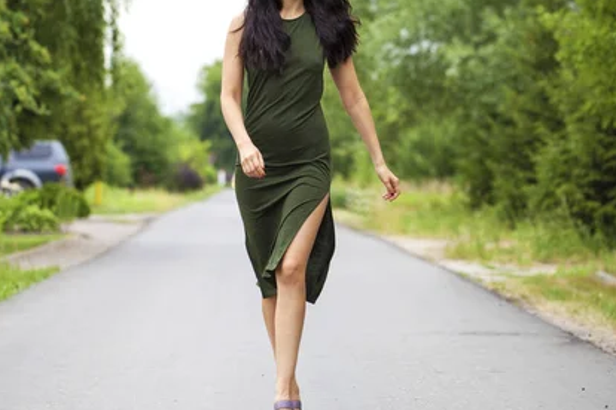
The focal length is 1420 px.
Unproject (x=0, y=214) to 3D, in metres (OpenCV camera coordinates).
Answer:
(-5.50, 0.17, 25.34)

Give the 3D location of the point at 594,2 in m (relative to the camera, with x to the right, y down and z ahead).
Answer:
(3.19, -2.27, 15.91)

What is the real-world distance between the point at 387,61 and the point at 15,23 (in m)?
17.2

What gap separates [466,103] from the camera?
3598cm

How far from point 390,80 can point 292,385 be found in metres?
31.0

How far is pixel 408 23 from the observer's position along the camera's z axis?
117ft

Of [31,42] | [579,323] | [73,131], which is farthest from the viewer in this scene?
[73,131]

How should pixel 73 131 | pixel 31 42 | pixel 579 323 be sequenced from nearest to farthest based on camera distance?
1. pixel 579 323
2. pixel 31 42
3. pixel 73 131

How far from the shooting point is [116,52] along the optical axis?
24260 millimetres

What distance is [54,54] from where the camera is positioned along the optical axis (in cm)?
2321

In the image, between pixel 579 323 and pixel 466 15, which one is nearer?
pixel 579 323

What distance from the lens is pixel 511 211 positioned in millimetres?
27424

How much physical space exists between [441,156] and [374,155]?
3966 cm

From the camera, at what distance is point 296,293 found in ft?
21.1

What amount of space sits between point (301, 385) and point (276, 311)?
1.74 meters

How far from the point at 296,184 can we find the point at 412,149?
41998 mm

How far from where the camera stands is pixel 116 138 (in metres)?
70.6

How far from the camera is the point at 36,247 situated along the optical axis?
22.5 m

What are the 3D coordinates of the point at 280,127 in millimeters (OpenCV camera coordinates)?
(-124, -352, 6407)

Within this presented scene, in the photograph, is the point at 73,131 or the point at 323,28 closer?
the point at 323,28

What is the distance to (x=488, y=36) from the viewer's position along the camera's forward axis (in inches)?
1369

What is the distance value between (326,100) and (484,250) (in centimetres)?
3402

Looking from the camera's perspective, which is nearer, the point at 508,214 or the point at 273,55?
the point at 273,55
